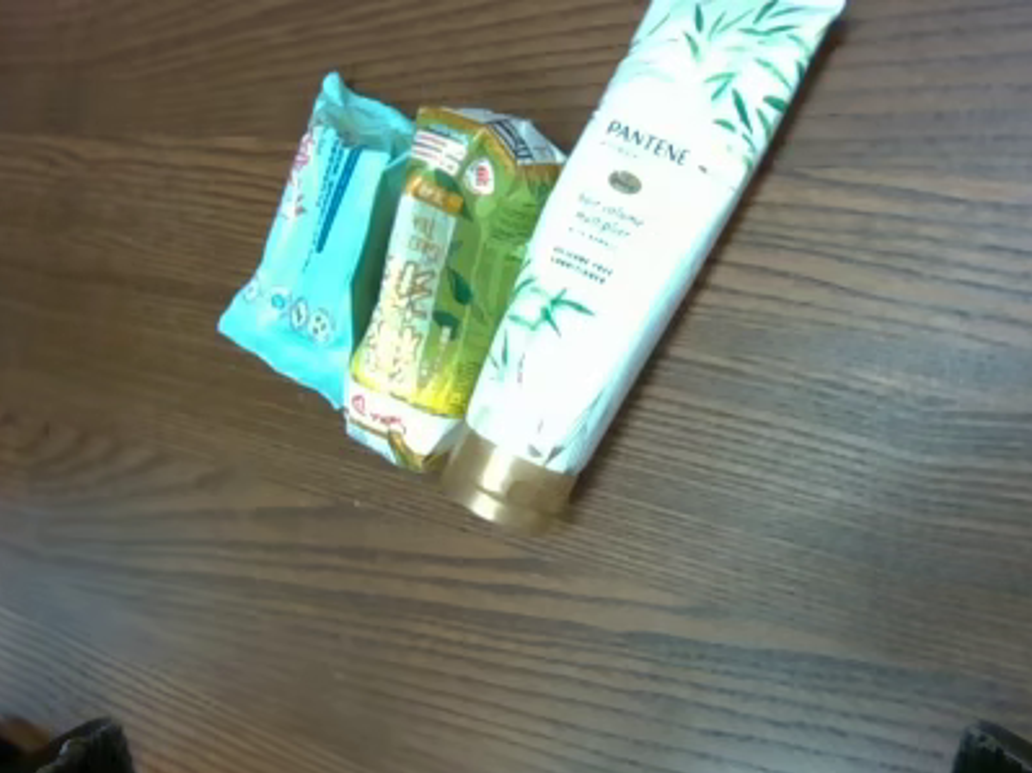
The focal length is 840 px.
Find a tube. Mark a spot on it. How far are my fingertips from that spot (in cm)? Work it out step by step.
Where the fingertips would meet: at (536, 769), depth ≈ 9.5 cm
Tube: at (709, 76), depth ≈ 28.6 cm
Ahead = object depth - fingertip depth = 28.6 - 9.5 = 19.1 cm
Right of the fingertips ≈ 5.9 cm
Down from the fingertips ≈ -16.7 cm
Distance = sqrt(ahead^2 + right^2 + down^2) = sqrt(19.1^2 + 5.9^2 + (-16.7)^2) = 26.0 cm
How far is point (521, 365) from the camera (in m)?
0.30
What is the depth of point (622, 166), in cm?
29.6
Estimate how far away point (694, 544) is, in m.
0.32
